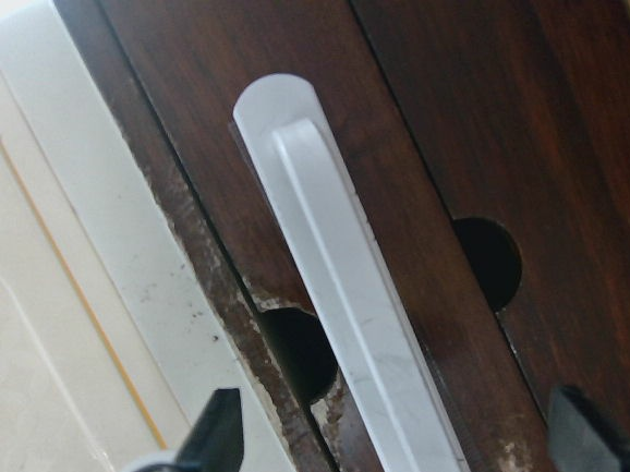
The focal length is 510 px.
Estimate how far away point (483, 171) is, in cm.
19.2
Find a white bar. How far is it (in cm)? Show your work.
Pixel: (279, 117)
Edges: (321, 321), (395, 291)
Span in pixels = √((395 − 321)² + (321 − 291)²) = 80 px
Actual span ≈ 2.7 cm
Distance from the camera = focal length × actual span / span in pixels = 510 × 2.7 / 80 = 17.2 cm
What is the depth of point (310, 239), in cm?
16.4
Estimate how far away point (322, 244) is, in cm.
16.1
